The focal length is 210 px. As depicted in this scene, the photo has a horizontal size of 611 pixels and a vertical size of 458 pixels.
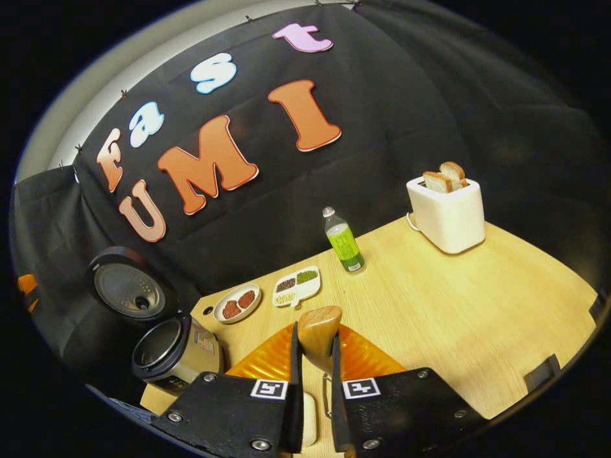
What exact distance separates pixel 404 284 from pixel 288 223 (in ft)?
1.62

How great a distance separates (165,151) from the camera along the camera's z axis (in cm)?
66.1

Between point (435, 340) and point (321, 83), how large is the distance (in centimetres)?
87.0

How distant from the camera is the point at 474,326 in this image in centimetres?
21.0

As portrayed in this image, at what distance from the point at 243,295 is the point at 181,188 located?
1.770ft

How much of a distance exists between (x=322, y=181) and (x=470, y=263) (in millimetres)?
548

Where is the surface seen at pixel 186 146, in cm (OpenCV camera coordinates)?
(-46.9, -36.6, 65.7)

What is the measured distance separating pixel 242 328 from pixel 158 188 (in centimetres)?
72.5

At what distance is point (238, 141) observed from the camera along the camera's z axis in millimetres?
658

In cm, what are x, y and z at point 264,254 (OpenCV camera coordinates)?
(-17.0, 11.6, 83.1)

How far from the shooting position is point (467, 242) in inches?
14.00

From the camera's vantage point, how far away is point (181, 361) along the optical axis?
0.837 feet

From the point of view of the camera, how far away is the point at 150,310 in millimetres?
390

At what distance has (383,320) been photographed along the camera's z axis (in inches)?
13.56

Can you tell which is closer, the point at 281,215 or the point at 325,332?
the point at 325,332

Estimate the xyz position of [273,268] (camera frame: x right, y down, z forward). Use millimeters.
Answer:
(-138, 189, 857)

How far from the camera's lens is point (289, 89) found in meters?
0.58

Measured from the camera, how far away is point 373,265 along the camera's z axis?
1.779ft

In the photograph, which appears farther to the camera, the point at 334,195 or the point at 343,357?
the point at 334,195

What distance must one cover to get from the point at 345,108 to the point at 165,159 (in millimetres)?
733

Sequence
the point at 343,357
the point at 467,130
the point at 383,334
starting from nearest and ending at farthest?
the point at 343,357, the point at 383,334, the point at 467,130

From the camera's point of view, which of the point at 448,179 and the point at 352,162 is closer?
the point at 448,179

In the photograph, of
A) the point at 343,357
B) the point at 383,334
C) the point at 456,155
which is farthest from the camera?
the point at 456,155
